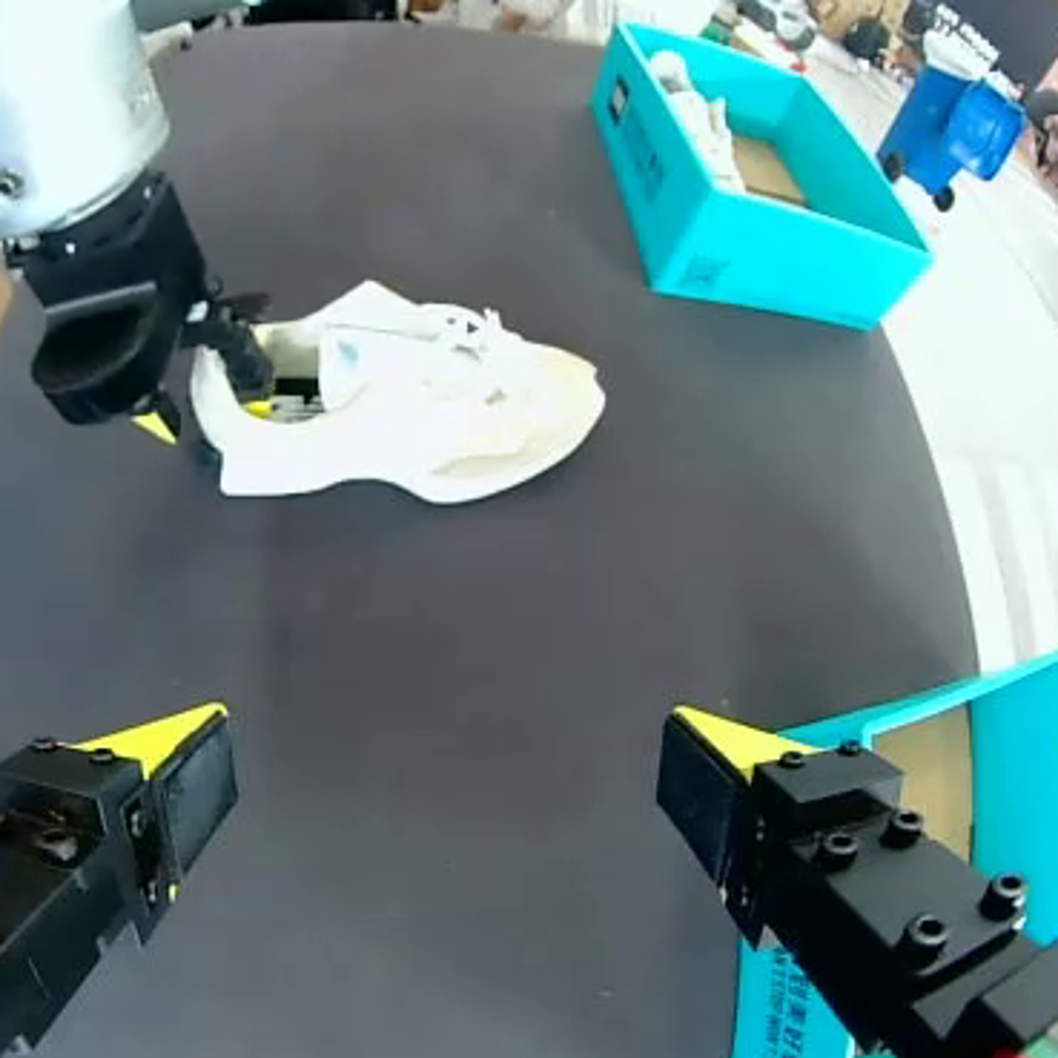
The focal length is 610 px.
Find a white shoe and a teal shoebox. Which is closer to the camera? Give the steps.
White shoe: pixel (440, 402), depth ≈ 36.1 cm
Teal shoebox: pixel (832, 259), depth ≈ 46.8 cm
Depths: 36.1 < 46.8
Answer: white shoe
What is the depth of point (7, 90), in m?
0.132
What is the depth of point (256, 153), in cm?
57.1
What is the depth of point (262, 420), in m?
0.364
